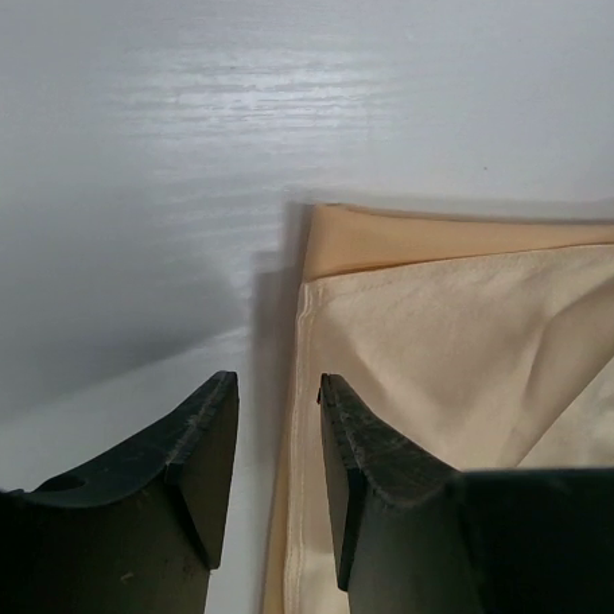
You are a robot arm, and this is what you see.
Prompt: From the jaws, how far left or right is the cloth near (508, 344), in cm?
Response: Close to 9.8 centimetres to the right.

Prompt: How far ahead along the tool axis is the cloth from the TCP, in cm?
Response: Approx. 5.7 centimetres.

